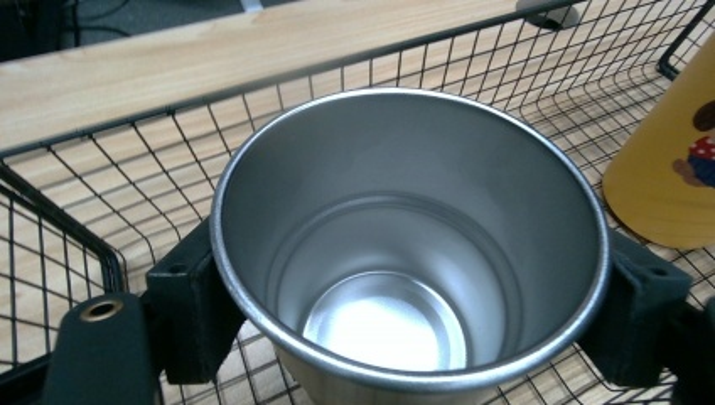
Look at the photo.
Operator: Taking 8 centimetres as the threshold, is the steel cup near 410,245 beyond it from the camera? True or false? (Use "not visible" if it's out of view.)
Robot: True
